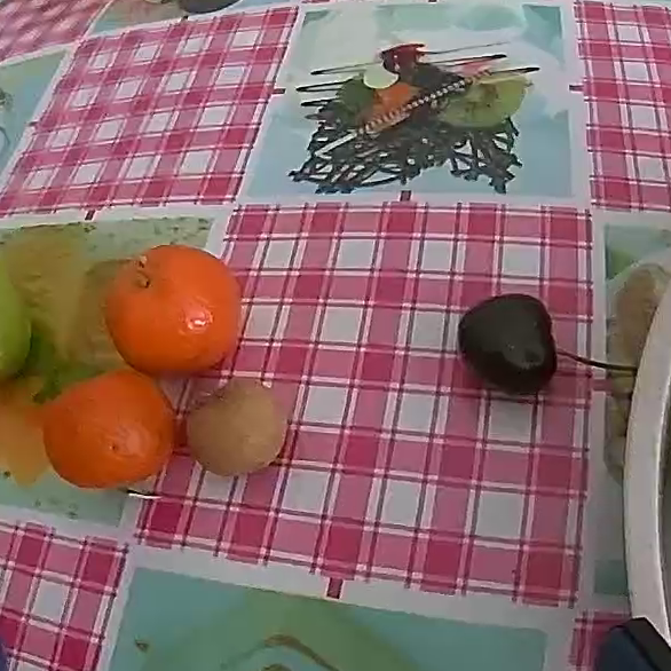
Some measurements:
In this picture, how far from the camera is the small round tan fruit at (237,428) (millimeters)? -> ~179 mm
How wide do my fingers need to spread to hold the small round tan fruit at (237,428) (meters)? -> ~0.027 m
